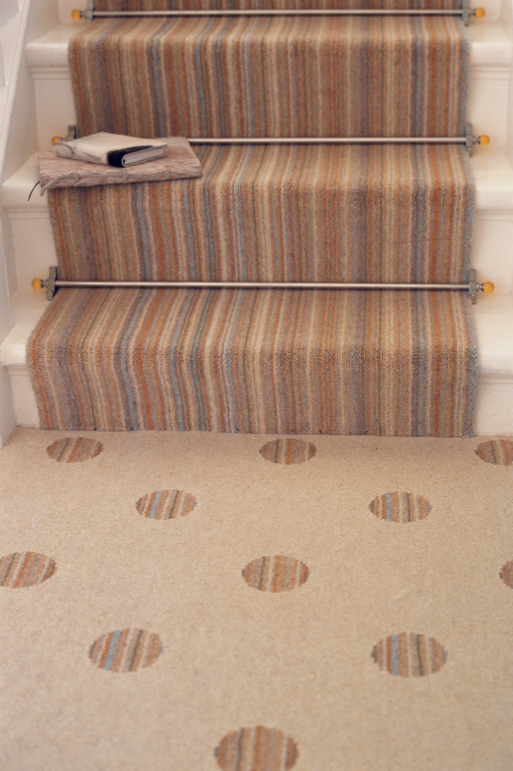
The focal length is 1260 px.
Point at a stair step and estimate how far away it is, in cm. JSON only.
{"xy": [477, 108], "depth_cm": 219.6}
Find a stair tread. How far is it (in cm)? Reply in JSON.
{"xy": [477, 34], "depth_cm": 223.0}
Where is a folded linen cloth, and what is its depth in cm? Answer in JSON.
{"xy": [116, 175], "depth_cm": 206.5}
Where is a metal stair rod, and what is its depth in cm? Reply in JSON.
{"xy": [251, 284], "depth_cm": 212.6}
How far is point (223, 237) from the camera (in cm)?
209.9
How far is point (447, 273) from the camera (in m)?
2.10
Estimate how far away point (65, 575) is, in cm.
179.6
